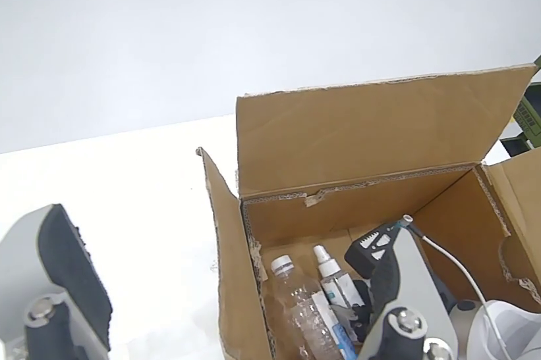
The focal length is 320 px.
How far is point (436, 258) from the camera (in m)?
0.464
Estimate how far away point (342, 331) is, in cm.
38.4
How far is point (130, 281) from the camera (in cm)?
46.4
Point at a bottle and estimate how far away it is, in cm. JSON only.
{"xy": [337, 283], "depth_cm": 40.2}
